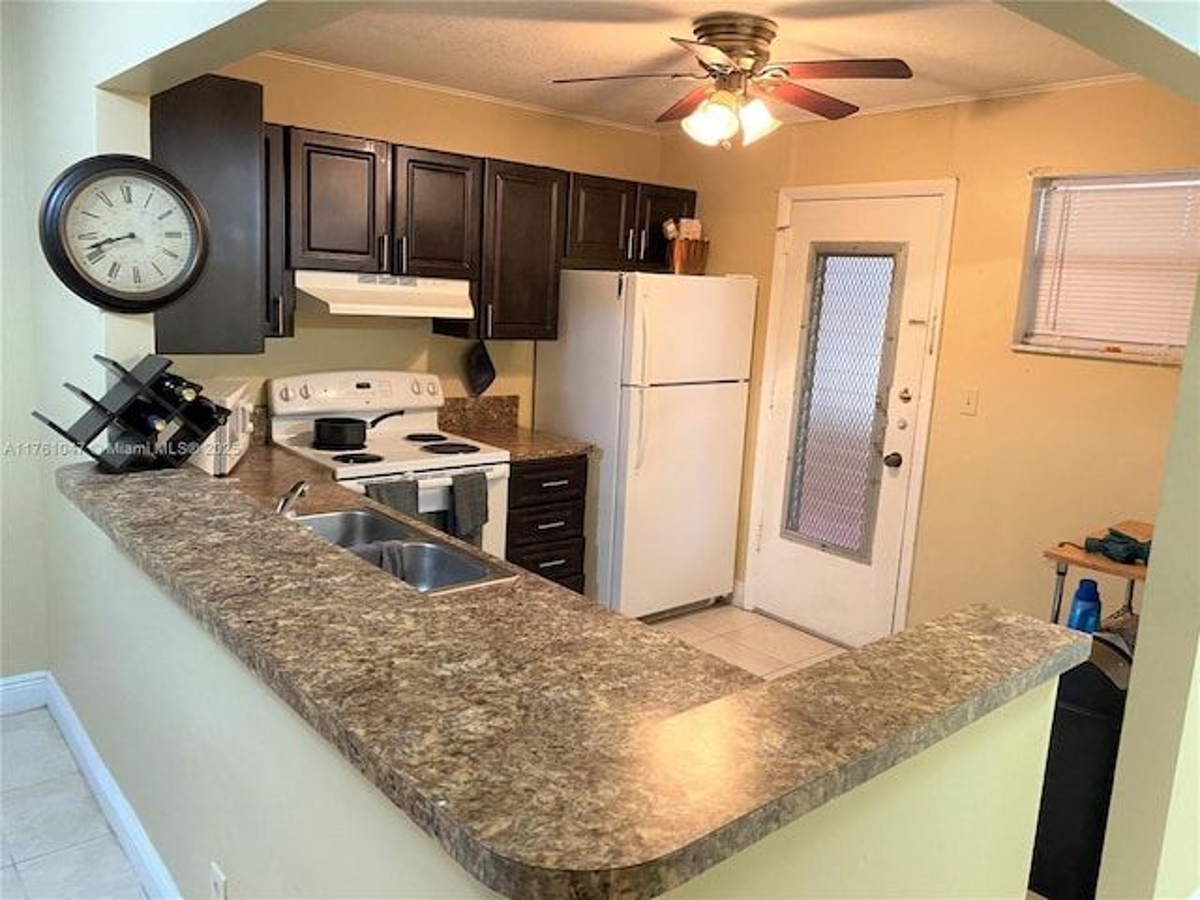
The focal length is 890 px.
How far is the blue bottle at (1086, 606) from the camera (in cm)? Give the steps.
Endpoints: (1095, 580), (1080, 631)
Physical span ≈ 16.0 cm
Apparent span = √((1095 − 1080)² + (631 − 580)²) = 53 px
Depth = focal length × physical span ÷ apparent span = 890 × 16.0 ÷ 53 = 268.7 cm
